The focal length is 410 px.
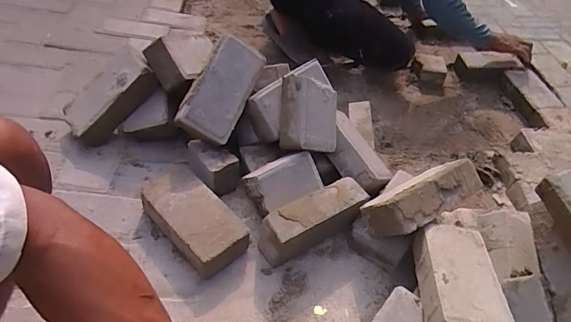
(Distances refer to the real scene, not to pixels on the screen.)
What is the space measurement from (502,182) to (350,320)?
23.75 inches

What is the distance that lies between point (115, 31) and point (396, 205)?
0.988 m

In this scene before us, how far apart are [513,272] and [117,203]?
71.6 centimetres

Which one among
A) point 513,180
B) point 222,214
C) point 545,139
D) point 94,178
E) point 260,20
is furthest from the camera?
point 260,20

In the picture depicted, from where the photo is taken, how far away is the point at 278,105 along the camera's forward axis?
87.2 cm

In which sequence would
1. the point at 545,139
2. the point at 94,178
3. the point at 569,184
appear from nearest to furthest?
the point at 569,184 → the point at 94,178 → the point at 545,139

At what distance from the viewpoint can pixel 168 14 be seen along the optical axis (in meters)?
1.344

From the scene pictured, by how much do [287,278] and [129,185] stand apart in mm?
370

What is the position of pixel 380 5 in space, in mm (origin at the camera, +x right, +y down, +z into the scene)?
(397, -650, 1722)

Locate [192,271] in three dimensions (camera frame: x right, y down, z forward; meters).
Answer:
(-0.167, 0.198, 0.734)

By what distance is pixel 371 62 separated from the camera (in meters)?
1.336

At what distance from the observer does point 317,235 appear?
0.756 m

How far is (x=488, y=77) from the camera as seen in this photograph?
134.5cm

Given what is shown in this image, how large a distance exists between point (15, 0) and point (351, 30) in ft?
3.357

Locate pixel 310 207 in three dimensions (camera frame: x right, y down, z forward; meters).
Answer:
(0.045, 0.084, 0.733)

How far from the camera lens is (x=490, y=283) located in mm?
620

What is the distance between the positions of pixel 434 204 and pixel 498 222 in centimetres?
11.3

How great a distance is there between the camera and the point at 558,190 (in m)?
0.536

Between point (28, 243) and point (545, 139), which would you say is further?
point (545, 139)

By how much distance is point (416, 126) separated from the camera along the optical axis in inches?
46.49

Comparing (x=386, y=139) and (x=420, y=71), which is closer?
(x=386, y=139)

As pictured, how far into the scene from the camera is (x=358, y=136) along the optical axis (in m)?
0.945

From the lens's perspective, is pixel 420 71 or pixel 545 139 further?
pixel 420 71
